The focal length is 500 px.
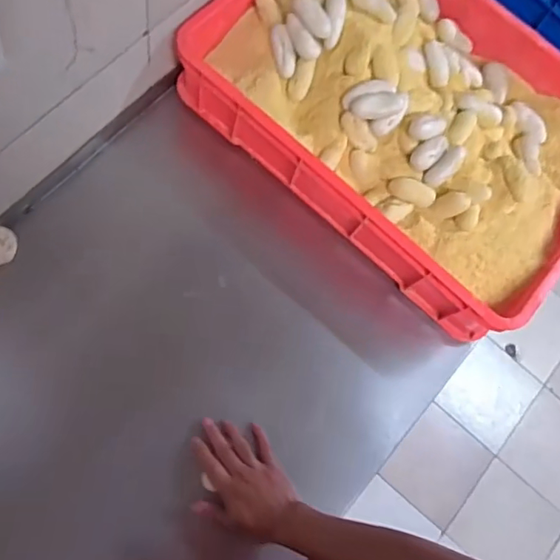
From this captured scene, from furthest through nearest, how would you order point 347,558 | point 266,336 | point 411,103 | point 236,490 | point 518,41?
point 518,41
point 411,103
point 266,336
point 236,490
point 347,558

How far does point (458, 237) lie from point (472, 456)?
1.101 m

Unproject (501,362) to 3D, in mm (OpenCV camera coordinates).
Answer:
(713, 282, 1705)

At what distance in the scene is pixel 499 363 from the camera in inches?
66.98

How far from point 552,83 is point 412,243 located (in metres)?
0.394

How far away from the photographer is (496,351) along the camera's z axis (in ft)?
5.620

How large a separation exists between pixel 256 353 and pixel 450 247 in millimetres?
304

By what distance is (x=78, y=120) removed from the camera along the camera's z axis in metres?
0.662

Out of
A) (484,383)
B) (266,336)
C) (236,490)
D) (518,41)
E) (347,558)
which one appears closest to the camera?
(347,558)

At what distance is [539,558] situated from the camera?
1.528 meters

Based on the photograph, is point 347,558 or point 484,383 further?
point 484,383

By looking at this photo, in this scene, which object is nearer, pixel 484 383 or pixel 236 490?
pixel 236 490

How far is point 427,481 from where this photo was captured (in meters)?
1.524

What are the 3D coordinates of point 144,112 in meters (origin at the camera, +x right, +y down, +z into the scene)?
(-0.211, -0.253, 0.782)

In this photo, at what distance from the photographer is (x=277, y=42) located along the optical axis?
0.755 metres

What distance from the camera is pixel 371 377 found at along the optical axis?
0.719 meters

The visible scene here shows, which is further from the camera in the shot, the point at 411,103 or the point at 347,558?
the point at 411,103

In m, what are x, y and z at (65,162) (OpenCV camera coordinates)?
(-0.304, -0.163, 0.697)

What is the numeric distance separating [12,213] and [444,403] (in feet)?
4.518

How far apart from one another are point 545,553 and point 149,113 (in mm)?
1665

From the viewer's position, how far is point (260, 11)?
0.793 metres

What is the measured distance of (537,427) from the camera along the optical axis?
1.670m

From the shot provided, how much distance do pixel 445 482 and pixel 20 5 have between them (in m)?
1.572
